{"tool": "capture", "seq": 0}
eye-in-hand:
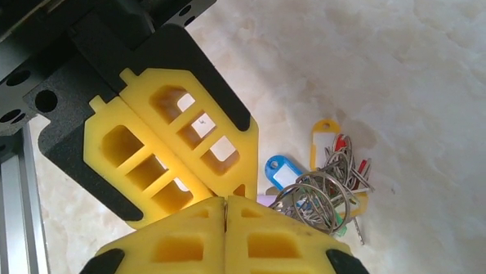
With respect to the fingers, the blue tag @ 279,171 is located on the right.
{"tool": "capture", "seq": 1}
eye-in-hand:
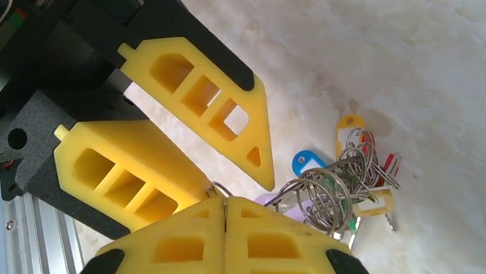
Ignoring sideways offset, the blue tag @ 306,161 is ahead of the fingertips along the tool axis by one hundred thirty-three millimetres.
